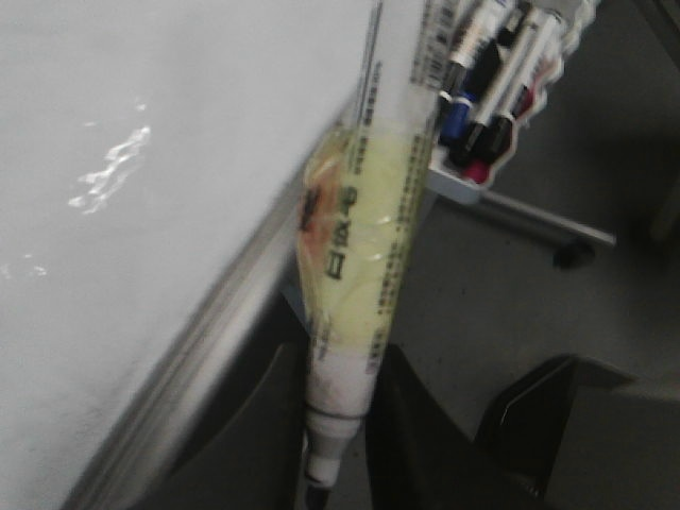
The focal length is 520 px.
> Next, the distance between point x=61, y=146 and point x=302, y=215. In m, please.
Estimated: 0.075 meters.
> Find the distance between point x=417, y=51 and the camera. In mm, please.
Close to 96 millimeters.
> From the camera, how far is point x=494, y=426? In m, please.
0.913 meters.
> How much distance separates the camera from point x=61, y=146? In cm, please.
I'd say 14.0 centimeters.
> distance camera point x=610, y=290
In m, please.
It's about 1.055 meters away.
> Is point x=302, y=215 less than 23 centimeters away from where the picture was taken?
yes
